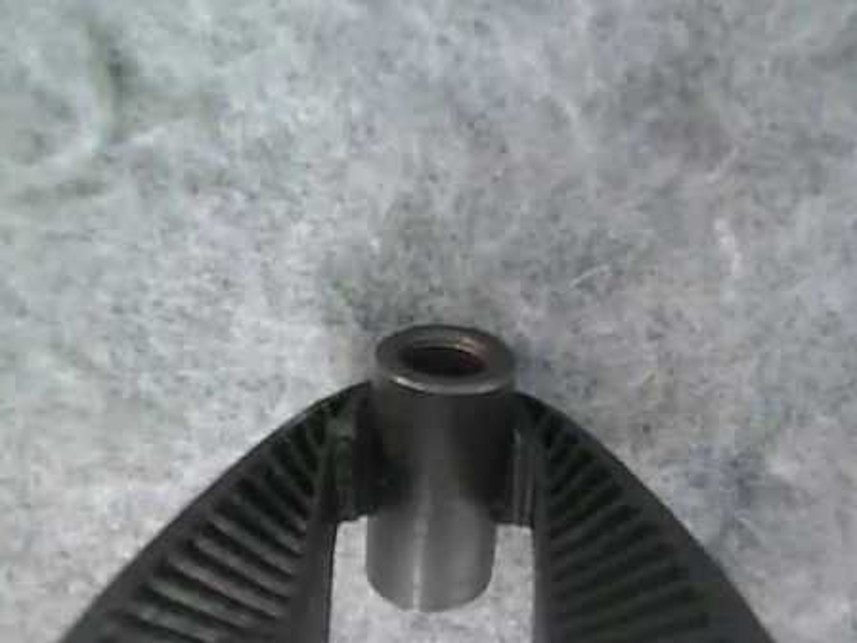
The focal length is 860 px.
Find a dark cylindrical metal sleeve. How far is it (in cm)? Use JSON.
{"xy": [442, 399], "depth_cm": 10.3}
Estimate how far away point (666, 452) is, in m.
0.123
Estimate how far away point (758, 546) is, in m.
0.126
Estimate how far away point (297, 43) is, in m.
0.107
